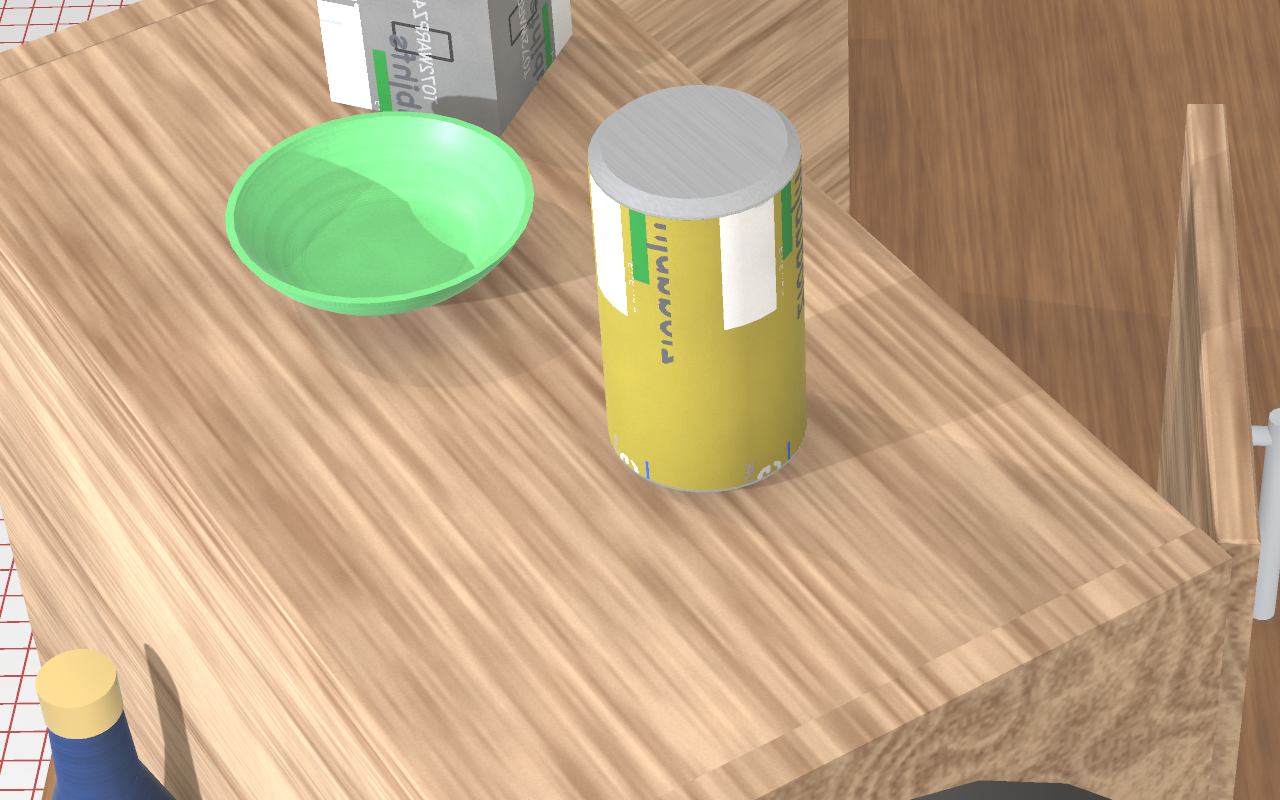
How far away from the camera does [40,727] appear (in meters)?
2.678

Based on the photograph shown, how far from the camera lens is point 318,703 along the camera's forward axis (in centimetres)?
102.6

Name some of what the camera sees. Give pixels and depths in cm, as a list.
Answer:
- bowl (380, 211): 116.1 cm

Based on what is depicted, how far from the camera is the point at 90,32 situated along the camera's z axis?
1.261 m

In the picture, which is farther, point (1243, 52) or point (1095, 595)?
point (1243, 52)

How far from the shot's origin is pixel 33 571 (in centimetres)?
136.6

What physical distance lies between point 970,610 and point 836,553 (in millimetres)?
49

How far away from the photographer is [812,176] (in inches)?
63.79

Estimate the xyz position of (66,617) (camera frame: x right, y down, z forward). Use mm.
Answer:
(-240, 91, 1342)

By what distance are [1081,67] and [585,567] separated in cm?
88.6

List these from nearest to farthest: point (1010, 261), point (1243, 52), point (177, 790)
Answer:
point (177, 790) → point (1010, 261) → point (1243, 52)

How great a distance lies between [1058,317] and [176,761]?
603 millimetres

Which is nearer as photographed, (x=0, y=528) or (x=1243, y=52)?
(x=1243, y=52)

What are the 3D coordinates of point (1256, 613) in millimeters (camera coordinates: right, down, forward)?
(254, 88, 1319)

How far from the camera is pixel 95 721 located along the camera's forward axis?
1.187 m

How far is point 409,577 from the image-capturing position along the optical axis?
3.363 ft

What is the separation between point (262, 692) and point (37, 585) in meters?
0.313

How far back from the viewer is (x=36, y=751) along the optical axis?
2658 mm
